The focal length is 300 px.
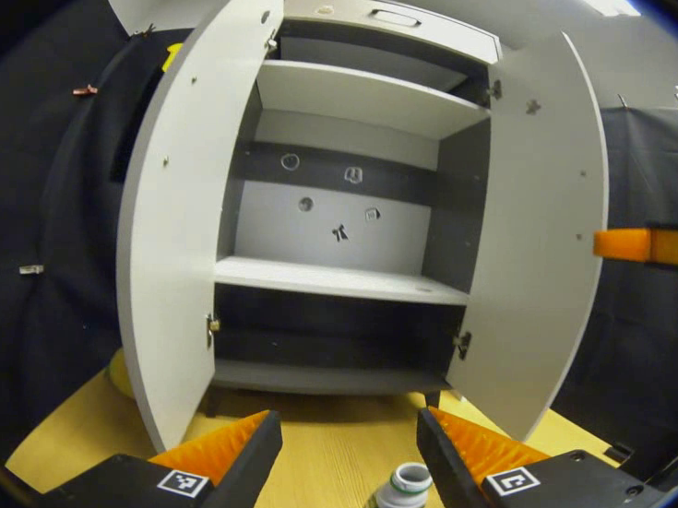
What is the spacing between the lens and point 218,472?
0.07 m

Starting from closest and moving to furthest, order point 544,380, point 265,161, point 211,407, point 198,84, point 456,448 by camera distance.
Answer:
1. point 456,448
2. point 198,84
3. point 544,380
4. point 211,407
5. point 265,161

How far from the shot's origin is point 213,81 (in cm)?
26.1

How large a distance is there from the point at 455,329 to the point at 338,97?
624 millimetres

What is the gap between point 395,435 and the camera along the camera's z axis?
0.49 m

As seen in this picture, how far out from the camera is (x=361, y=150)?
738 millimetres

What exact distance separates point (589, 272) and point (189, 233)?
49.0 cm

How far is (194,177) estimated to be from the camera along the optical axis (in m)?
0.30

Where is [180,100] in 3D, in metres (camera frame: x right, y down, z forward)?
(-0.142, -0.160, 0.203)

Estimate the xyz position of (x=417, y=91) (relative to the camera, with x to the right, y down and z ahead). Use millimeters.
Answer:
(154, -377, 499)

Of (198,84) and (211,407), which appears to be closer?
(198,84)

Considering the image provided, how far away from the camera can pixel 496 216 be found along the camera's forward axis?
0.47m

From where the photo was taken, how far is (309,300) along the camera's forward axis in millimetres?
729

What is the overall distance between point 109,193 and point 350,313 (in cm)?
89.5

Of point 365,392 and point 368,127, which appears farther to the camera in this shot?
point 368,127

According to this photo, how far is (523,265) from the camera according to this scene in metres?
0.39

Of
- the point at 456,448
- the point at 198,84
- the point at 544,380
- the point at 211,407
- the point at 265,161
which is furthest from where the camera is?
the point at 265,161

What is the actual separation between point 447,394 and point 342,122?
34.35 inches

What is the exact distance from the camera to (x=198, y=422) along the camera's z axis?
1.445 feet

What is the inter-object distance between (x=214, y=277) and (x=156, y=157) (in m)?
0.28

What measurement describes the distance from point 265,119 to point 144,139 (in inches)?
23.19

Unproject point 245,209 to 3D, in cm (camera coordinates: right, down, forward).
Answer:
(-23.2, -12.8, 70.5)

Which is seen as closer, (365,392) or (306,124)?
(365,392)
